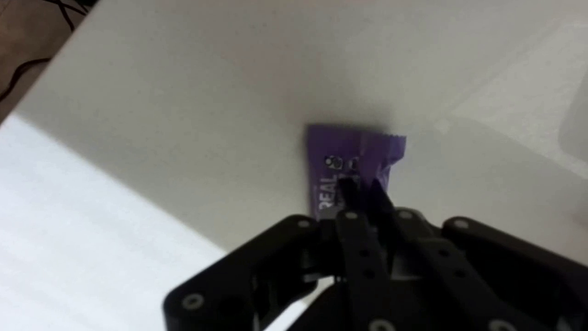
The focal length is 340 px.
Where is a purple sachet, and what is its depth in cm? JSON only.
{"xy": [337, 142], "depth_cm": 16.7}
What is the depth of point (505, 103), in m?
0.169
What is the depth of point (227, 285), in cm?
9.0
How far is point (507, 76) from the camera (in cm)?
16.4
